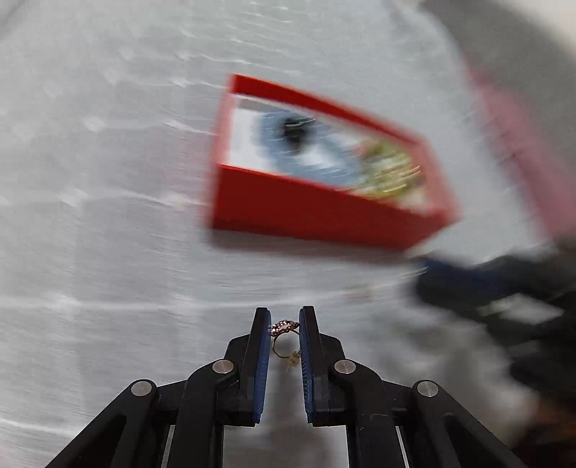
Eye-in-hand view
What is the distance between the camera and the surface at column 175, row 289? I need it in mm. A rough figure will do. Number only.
130
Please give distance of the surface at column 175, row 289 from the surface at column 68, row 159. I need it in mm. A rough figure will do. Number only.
128
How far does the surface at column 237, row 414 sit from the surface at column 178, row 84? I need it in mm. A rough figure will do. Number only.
261
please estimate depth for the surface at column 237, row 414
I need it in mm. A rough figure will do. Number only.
60
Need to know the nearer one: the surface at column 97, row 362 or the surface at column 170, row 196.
surface at column 97, row 362
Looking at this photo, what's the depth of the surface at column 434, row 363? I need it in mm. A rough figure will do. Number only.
168
